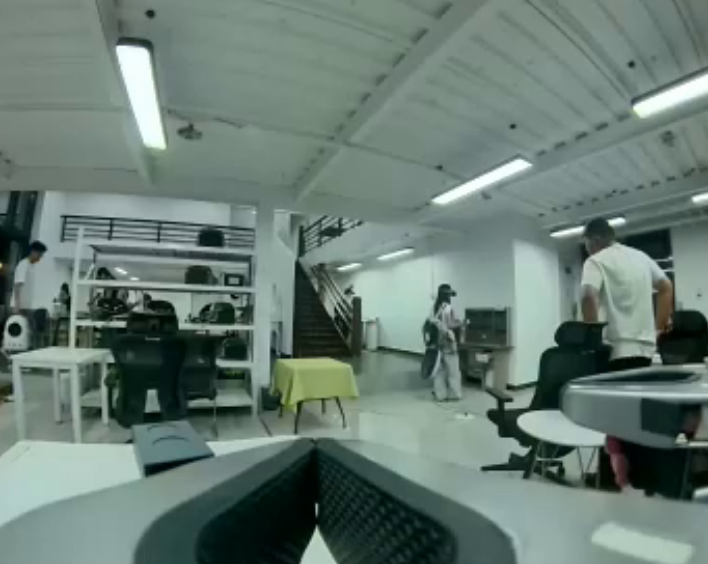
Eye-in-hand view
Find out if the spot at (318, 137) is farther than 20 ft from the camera no
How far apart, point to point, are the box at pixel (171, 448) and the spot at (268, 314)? 10.3 ft
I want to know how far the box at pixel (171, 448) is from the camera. 1.8 ft
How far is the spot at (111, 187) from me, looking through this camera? 9.9 ft
